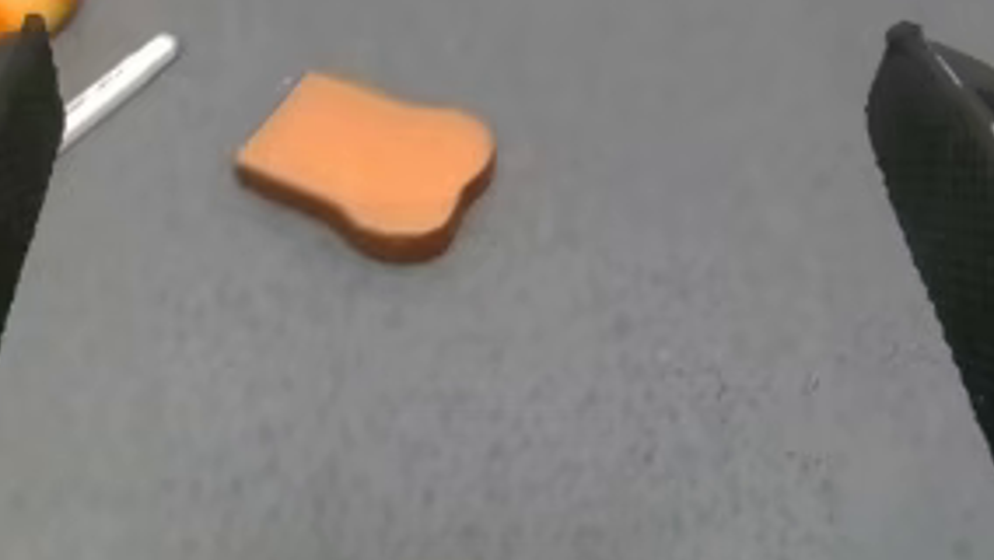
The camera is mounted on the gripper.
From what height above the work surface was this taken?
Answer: 42.7 centimeters
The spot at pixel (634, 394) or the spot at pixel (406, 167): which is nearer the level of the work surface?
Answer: the spot at pixel (634, 394)
